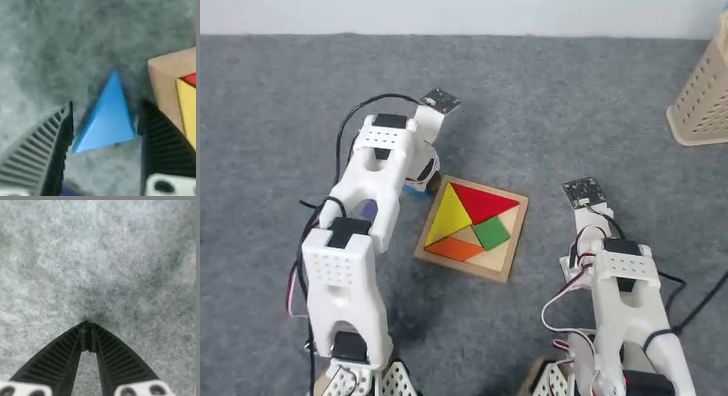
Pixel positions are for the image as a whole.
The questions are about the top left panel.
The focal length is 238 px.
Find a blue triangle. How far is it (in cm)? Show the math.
Pixel: (107, 123)
Edge pixels: (92, 110), (135, 134)
Span in pixels = √((135 - 92)² + (134 - 110)²) = 49 px
True span ≈ 2.4 cm
Distance = focal length · true span / span in pixels = 238 · 2.4 / 49 = 11.7 cm
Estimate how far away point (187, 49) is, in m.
0.106
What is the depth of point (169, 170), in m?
0.083
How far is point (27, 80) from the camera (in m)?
0.112
